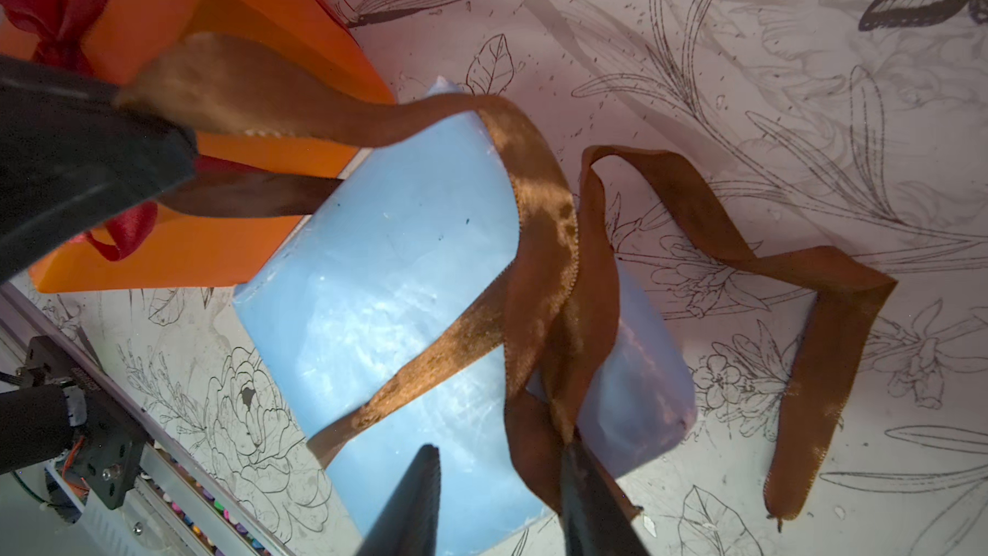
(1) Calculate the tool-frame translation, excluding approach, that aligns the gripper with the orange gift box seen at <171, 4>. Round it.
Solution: Left: 5 inches, up: 4 inches.
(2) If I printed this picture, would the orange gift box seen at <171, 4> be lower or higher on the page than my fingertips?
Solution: Higher.
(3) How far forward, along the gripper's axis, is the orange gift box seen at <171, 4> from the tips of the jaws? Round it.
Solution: 4 inches.
